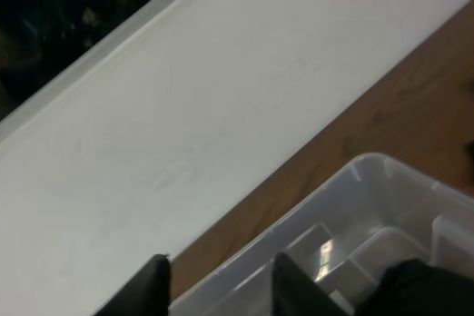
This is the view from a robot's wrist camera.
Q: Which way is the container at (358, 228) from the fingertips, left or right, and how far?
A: 19.0cm right
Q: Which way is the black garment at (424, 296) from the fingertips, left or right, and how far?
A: 20.3cm right
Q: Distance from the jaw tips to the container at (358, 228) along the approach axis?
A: approx. 23.9cm
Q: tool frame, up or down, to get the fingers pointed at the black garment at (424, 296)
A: down
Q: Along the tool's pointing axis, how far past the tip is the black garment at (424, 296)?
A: approx. 12.5cm
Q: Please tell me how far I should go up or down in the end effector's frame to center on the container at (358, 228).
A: 17.3cm down
